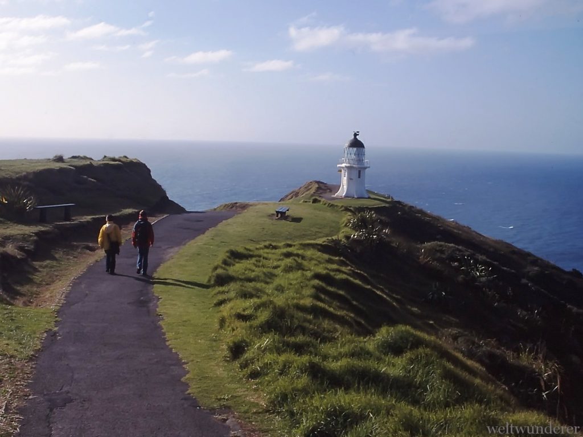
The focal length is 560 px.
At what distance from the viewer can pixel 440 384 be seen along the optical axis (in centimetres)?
803

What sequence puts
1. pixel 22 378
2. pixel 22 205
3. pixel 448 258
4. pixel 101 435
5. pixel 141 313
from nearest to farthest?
1. pixel 101 435
2. pixel 22 378
3. pixel 141 313
4. pixel 22 205
5. pixel 448 258

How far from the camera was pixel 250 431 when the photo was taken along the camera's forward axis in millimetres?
6902

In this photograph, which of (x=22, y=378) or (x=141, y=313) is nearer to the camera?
(x=22, y=378)

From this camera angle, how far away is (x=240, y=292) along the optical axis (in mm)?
12812

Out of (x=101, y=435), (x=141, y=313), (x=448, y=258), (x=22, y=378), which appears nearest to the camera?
(x=101, y=435)

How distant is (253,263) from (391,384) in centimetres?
917

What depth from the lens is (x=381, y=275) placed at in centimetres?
2284

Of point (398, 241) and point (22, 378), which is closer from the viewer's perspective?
point (22, 378)

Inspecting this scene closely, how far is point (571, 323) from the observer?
2623cm

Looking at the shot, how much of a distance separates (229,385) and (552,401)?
9142 mm

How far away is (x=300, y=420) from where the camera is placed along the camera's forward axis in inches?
275

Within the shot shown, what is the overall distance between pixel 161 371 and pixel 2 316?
13.7 ft

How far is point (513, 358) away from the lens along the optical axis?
1564 centimetres

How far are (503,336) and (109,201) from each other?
18791 mm

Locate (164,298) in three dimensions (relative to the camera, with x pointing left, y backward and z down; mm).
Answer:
(2956, -13055, 1858)

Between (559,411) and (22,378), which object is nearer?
(22,378)

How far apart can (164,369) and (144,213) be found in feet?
25.8

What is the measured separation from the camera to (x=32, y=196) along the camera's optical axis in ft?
79.4

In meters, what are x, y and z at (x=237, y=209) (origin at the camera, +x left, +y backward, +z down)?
(3.46, -35.81, -0.56)

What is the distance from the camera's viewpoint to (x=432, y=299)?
21797mm

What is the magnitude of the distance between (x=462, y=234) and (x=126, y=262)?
92.0ft

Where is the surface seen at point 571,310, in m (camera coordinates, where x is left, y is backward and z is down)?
(-13.91, -27.94, 4.60)
